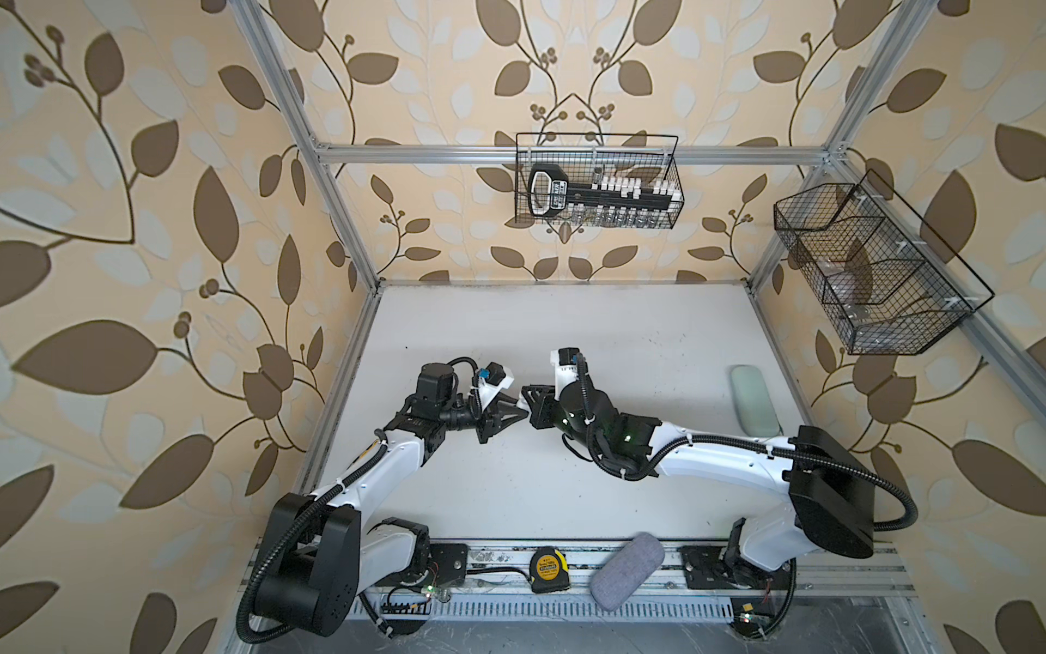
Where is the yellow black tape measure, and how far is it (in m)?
(548, 568), 0.724 m
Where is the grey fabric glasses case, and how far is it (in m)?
(624, 575), 0.709 m
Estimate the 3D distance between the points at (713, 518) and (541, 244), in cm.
78.7
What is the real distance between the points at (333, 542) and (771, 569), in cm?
61.9
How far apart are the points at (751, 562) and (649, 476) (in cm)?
23.3
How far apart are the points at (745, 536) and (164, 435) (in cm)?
89.8
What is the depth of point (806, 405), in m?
1.017
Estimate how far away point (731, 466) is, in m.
0.488
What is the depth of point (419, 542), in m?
0.663
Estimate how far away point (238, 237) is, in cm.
73.4
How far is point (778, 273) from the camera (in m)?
1.177
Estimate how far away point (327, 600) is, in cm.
40.4
